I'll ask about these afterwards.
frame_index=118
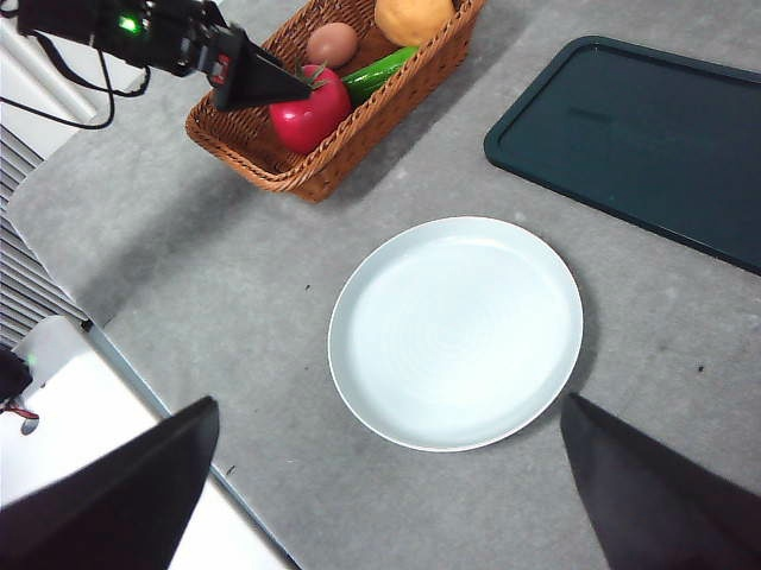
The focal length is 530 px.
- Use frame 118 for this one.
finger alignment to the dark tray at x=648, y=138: 20.4cm to the right, then 2.5cm up
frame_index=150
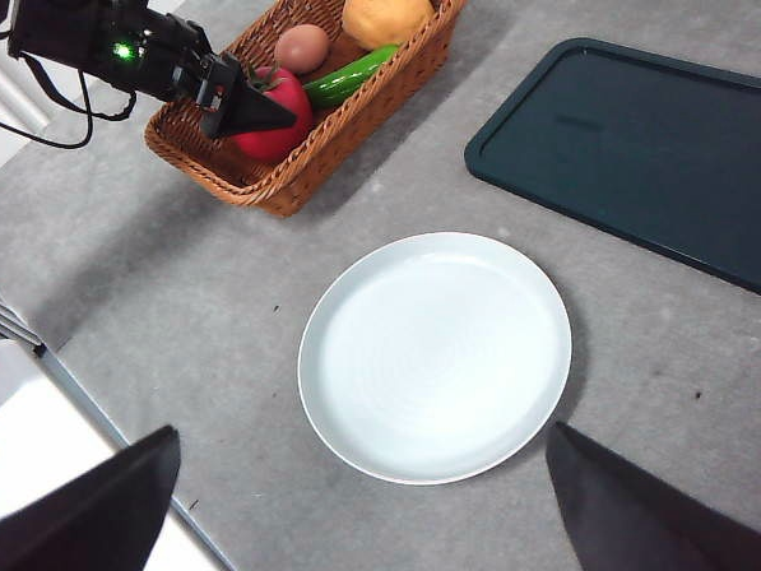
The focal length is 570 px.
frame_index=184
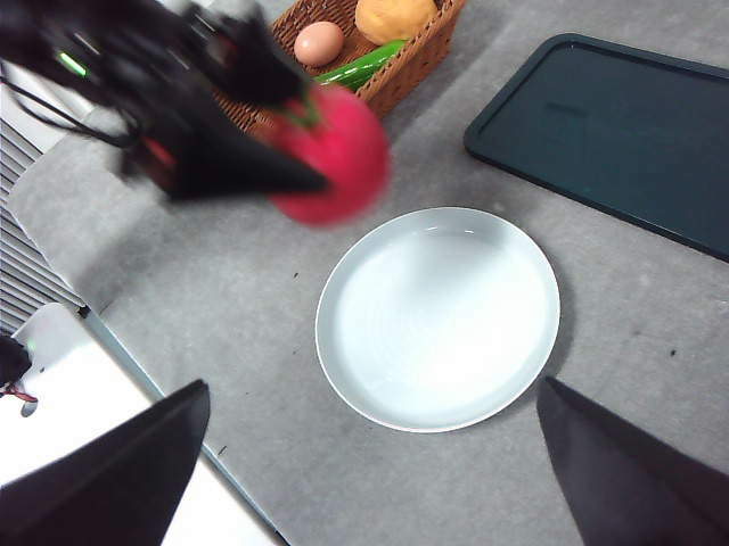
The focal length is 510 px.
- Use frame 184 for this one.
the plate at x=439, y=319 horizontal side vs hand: Right
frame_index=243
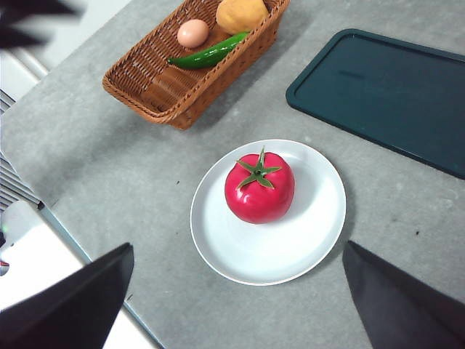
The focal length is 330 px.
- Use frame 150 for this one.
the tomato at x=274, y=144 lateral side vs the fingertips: Left
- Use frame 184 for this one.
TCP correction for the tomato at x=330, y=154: 2.2cm to the left, then 3.4cm up
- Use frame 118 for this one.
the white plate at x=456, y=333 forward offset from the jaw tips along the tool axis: 25.2cm
